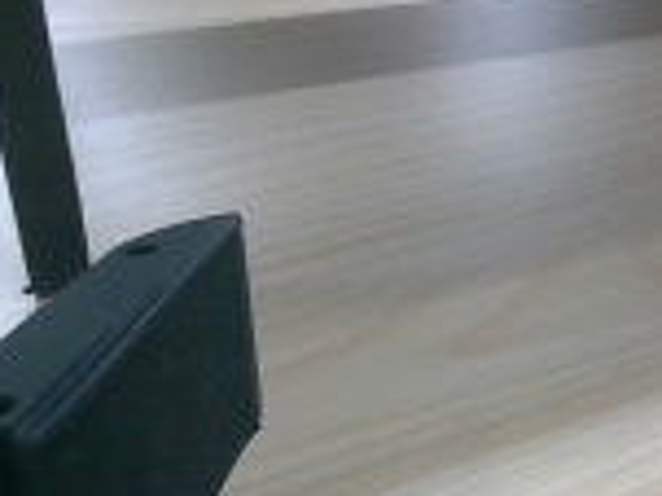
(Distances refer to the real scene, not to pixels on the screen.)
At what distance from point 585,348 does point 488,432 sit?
29 mm

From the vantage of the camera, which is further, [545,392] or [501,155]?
[501,155]

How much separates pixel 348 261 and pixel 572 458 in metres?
0.070

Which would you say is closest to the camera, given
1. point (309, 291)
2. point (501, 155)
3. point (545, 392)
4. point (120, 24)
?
point (545, 392)

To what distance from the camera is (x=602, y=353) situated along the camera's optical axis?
172 mm

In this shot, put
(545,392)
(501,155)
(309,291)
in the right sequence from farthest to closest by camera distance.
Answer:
(501,155) → (309,291) → (545,392)

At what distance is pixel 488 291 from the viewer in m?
0.190

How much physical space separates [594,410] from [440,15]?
0.212 metres

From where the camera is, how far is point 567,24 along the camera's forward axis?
0.330m

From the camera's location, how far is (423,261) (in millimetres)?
201

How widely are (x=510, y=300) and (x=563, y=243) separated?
0.084ft

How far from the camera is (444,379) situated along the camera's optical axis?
0.552 ft

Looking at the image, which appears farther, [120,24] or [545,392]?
[120,24]

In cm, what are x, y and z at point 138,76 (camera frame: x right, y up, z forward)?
(-5.3, 5.0, 29.2)

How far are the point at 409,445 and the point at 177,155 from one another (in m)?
0.117

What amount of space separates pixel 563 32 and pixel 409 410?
203 millimetres

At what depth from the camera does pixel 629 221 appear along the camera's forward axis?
0.693ft

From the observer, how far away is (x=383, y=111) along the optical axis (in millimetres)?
267

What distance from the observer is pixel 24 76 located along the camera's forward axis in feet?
0.587

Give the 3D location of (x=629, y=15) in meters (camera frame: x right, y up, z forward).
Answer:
(0.110, 0.087, 0.340)

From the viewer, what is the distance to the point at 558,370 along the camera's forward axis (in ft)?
0.552

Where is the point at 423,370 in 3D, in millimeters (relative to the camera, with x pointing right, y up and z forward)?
(17, -22, 171)
